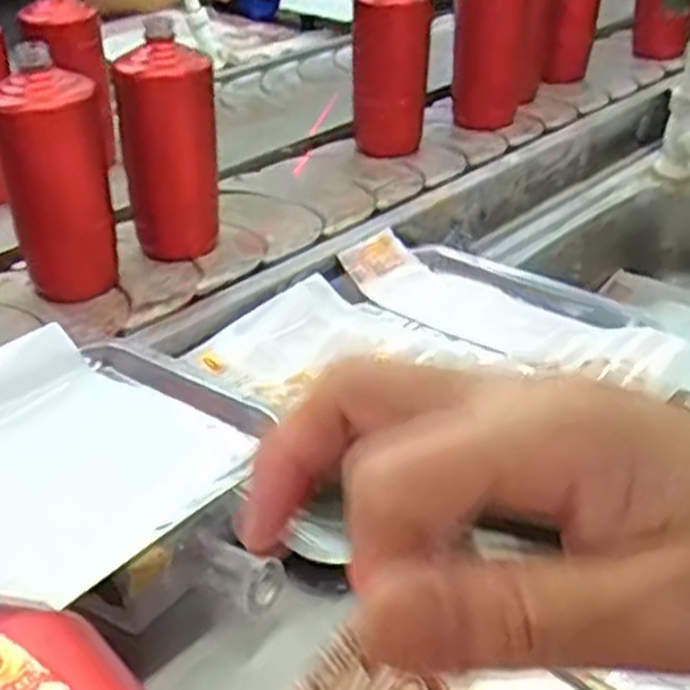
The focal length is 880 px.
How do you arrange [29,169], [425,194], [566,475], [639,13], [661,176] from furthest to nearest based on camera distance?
1. [639,13]
2. [661,176]
3. [425,194]
4. [29,169]
5. [566,475]

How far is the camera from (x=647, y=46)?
4.165 feet

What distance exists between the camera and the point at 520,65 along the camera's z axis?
1037 mm

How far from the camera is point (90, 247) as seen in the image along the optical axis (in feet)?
2.326

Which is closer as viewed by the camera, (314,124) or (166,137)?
(166,137)

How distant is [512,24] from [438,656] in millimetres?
946

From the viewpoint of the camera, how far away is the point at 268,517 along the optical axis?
0.202 meters

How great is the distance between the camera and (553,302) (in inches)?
28.09

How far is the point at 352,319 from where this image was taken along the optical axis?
728 mm

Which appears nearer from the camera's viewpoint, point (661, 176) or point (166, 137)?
point (166, 137)

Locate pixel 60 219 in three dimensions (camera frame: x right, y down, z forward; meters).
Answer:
(-0.227, -0.100, 0.692)

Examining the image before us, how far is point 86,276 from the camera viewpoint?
71.6 cm

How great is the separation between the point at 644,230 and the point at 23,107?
2.257ft

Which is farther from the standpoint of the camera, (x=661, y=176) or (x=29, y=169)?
(x=661, y=176)

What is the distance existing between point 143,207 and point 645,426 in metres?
0.643

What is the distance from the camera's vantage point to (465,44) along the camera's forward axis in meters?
1.062

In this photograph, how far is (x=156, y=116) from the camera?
27.81 inches

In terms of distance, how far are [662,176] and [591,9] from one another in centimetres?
26.7

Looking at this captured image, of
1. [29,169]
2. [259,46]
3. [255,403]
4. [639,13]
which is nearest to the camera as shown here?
[255,403]

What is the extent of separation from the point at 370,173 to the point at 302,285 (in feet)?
0.853

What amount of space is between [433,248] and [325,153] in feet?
0.857

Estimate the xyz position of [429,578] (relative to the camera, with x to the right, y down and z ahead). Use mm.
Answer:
(16, 43, 162)

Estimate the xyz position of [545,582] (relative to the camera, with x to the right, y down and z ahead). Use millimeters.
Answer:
(36, 43, 160)
